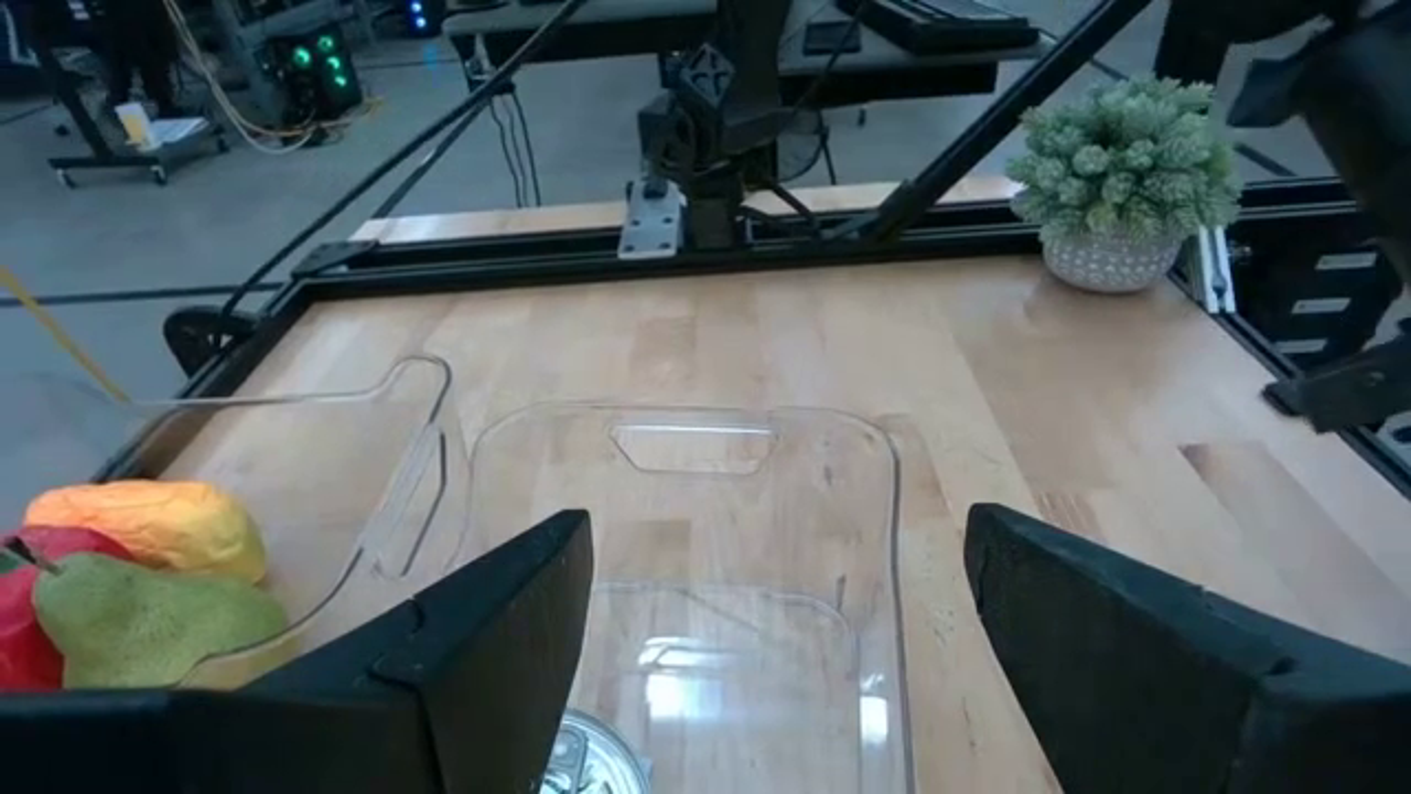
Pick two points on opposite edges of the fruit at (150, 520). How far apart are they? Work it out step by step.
Real size ≈ 11.7 cm
Edges: (33, 501), (259, 538)
Size in the image = √((259 − 33)² + (538 − 501)²) = 229 px
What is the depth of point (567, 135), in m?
3.074
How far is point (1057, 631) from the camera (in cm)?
8.2
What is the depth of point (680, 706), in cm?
29.9
